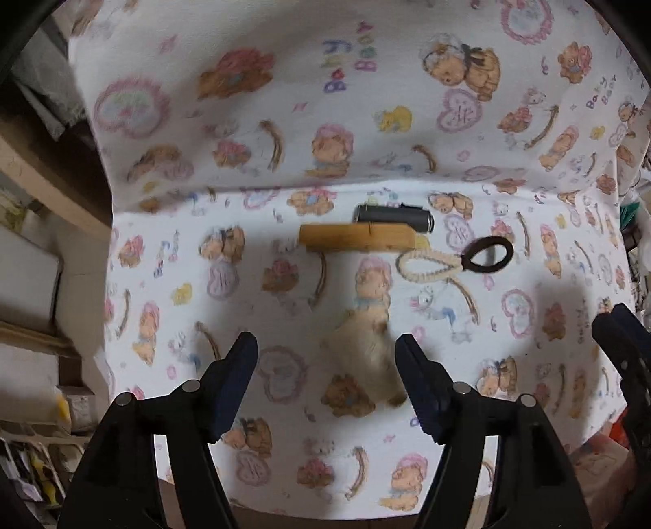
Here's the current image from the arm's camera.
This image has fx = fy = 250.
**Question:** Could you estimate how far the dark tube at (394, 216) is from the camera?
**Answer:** 14.8 centimetres

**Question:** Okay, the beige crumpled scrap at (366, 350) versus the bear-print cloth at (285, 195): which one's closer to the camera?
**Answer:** the beige crumpled scrap

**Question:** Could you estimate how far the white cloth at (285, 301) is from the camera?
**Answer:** 15.2 centimetres

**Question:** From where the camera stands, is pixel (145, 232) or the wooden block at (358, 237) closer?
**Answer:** the wooden block at (358, 237)

